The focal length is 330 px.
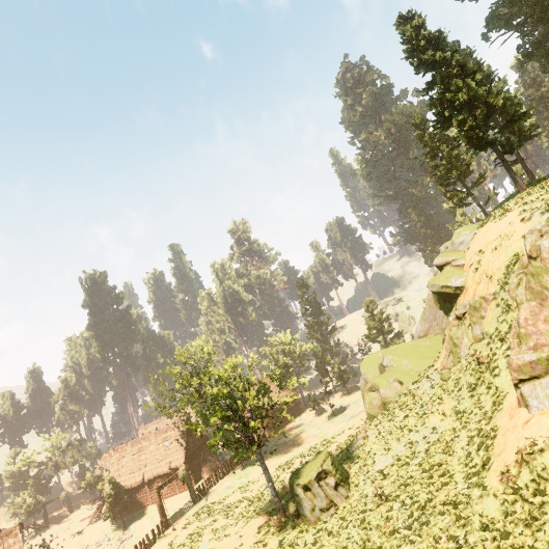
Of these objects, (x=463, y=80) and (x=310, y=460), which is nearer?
(x=310, y=460)

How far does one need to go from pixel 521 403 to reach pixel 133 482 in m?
47.5

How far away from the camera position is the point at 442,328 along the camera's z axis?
117ft

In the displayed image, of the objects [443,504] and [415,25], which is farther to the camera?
[415,25]

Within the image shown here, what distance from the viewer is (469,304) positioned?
64.9ft

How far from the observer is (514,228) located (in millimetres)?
18816

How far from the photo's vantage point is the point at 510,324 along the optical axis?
54.6ft

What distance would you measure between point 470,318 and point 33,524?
226ft

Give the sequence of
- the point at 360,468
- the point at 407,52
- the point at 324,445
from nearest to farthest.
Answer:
1. the point at 360,468
2. the point at 407,52
3. the point at 324,445

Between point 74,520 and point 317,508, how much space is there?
2120 inches

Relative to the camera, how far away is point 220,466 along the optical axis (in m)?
40.8

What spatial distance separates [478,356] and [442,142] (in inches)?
1232

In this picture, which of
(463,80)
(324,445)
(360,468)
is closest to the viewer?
(360,468)

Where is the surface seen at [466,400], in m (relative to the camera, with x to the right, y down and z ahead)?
(10.03, 6.54, 17.80)

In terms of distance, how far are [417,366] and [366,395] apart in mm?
5480

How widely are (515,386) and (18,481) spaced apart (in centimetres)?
9196

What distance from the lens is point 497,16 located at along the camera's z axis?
138ft

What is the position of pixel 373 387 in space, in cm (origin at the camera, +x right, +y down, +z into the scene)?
(915, 1047, 3143)

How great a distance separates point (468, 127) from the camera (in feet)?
74.5

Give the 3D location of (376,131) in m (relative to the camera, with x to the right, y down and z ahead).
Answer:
(23.00, -32.62, 74.92)

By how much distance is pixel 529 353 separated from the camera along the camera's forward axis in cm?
1334

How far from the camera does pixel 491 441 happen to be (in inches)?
542

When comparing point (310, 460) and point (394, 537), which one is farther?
point (310, 460)
